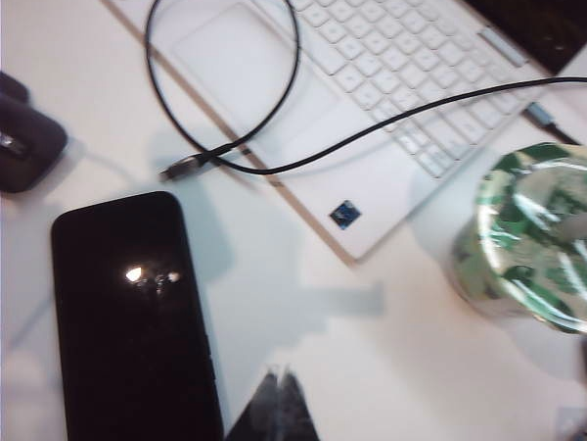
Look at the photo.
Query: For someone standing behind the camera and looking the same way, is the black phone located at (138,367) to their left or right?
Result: left
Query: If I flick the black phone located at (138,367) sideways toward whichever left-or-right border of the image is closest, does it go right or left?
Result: left
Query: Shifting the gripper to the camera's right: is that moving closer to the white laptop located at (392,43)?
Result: yes
